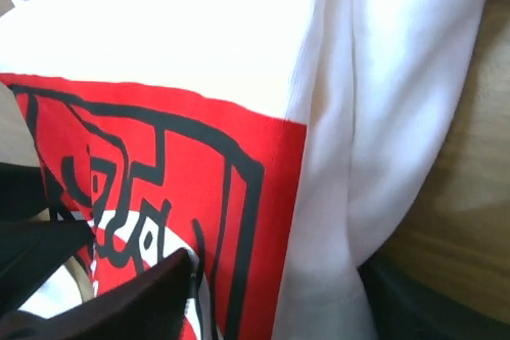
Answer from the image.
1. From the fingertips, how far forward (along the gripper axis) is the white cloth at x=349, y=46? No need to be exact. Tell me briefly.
Roughly 1 centimeter.
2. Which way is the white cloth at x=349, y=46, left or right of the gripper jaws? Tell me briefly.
Pretty sure it's right.
